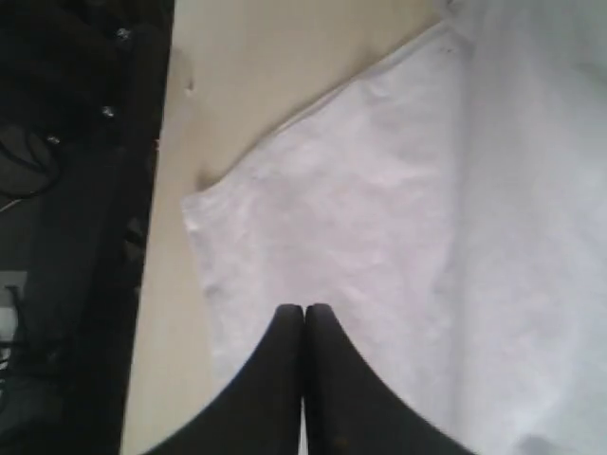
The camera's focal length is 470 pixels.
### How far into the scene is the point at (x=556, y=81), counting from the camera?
In camera coordinates, the point at (x=556, y=81) has a depth of 196 mm.

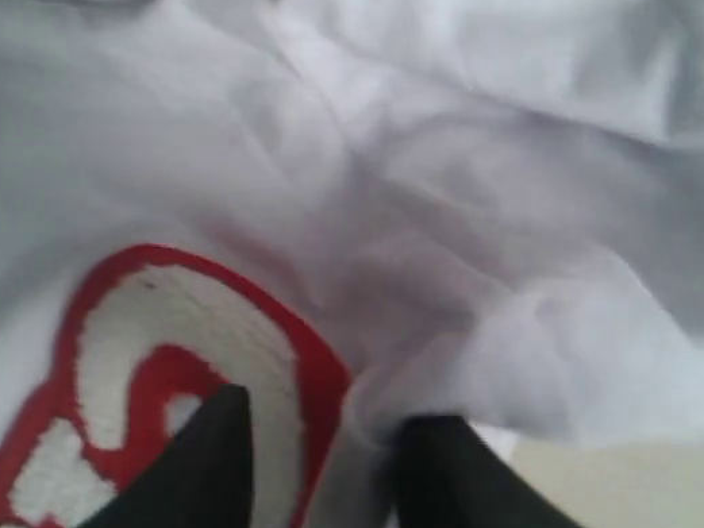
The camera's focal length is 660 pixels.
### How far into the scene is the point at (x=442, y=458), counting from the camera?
In camera coordinates, the point at (x=442, y=458) has a depth of 92 mm.

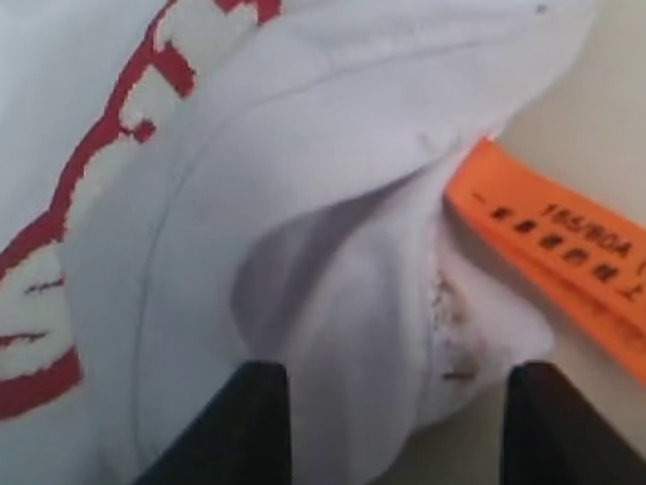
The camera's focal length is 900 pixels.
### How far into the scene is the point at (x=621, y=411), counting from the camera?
In camera coordinates, the point at (x=621, y=411) has a depth of 141 mm.

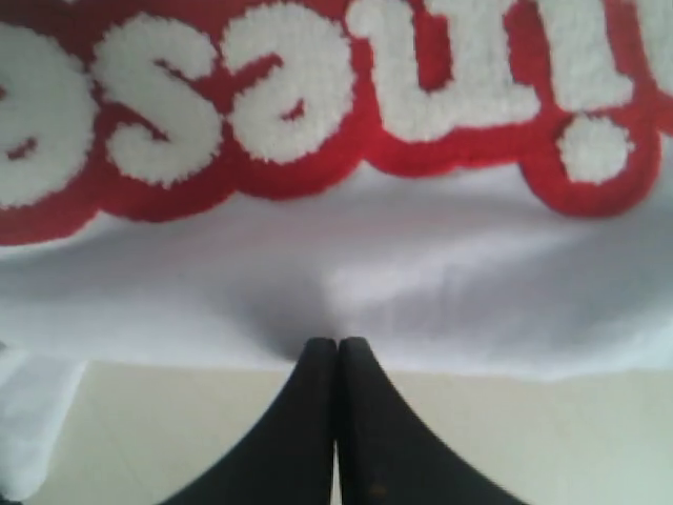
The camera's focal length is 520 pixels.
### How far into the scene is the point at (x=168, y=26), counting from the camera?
In camera coordinates, the point at (x=168, y=26) has a depth of 132 mm.

